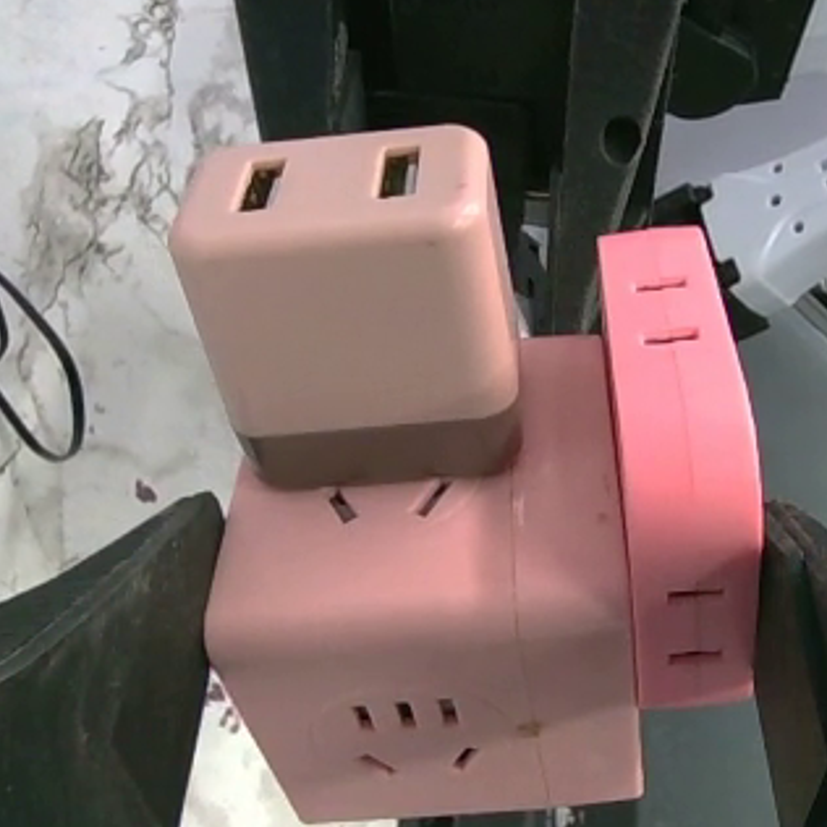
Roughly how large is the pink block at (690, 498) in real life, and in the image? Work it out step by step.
Actual span ≈ 6.9 cm
Edge pixels: (665, 229), (710, 703)
Span in the image = √((710 - 665)² + (703 - 229)²) = 476 px
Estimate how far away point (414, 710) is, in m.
0.144
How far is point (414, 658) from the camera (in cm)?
13.6
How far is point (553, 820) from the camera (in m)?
0.477
